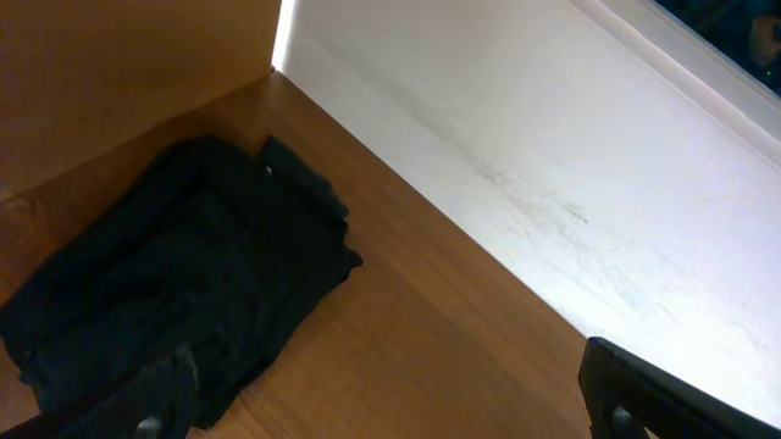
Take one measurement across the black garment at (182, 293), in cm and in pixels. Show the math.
Actual size: about 23.2 cm
Endpoints: (102, 217), (262, 369)
Apparent size = sqrt((262 - 102)^2 + (369 - 217)^2) = 221 px
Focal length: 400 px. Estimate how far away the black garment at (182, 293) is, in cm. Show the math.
Depth = focal length * actual size / apparent size = 400 * 23.2 / 221 = 42.0 cm
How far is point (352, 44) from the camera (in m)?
0.591
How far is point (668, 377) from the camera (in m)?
0.071
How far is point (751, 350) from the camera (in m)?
0.510
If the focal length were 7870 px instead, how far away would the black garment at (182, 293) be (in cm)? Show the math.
Depth = focal length * actual size / apparent size = 7870 * 23.2 / 221 = 826.2 cm
